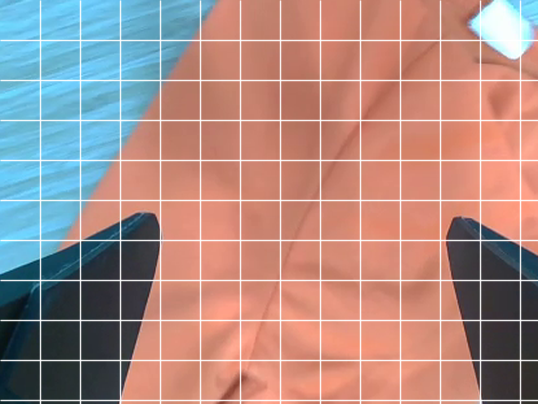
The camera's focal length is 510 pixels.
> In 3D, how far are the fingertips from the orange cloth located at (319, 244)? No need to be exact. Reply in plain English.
Close to 105 mm.
